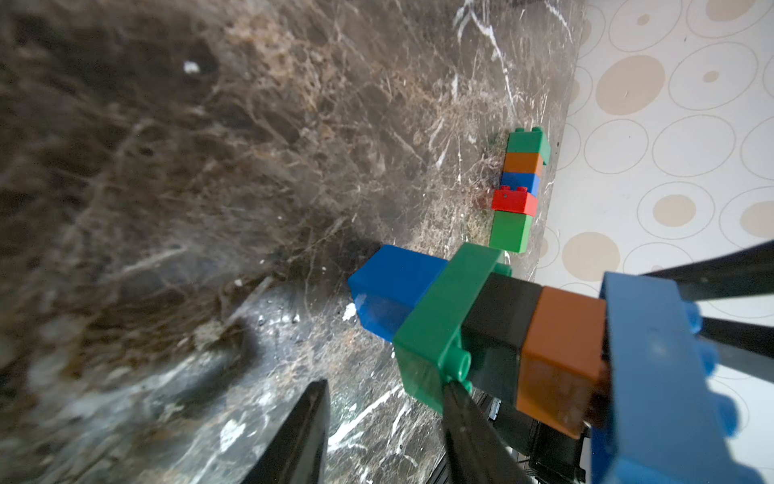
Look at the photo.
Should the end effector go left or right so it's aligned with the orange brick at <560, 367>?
right

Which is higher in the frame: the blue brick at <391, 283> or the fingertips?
the blue brick at <391, 283>

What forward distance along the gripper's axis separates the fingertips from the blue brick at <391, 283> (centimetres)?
4.0 centimetres

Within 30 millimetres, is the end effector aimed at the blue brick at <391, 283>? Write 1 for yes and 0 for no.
1

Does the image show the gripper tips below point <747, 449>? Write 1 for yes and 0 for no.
0

